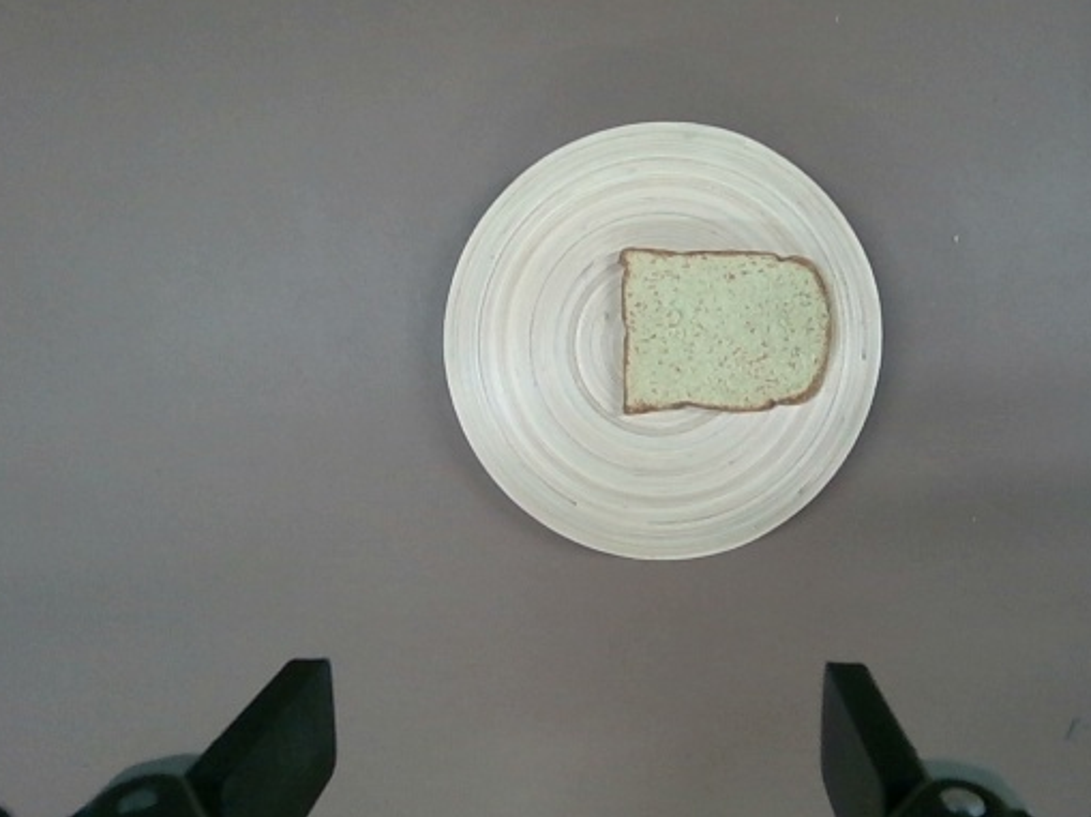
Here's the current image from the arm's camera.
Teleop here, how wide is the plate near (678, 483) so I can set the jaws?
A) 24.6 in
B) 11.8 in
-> B
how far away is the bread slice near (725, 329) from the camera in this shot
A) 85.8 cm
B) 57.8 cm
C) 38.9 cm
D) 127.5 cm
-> B
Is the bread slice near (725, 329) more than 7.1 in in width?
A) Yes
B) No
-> B
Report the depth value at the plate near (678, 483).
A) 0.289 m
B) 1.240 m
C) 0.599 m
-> C
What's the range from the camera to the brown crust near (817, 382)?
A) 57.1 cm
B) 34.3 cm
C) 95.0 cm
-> A
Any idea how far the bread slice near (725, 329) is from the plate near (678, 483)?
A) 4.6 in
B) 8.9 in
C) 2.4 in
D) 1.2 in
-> A
